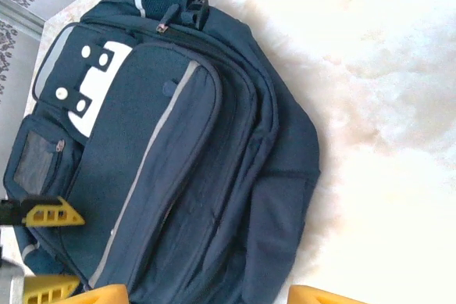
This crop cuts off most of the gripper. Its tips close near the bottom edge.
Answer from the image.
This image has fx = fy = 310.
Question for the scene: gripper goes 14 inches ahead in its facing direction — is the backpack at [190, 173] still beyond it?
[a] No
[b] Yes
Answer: [a]
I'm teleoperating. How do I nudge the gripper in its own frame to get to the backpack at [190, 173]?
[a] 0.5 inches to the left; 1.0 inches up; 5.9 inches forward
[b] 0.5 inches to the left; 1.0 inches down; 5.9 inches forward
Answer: [b]
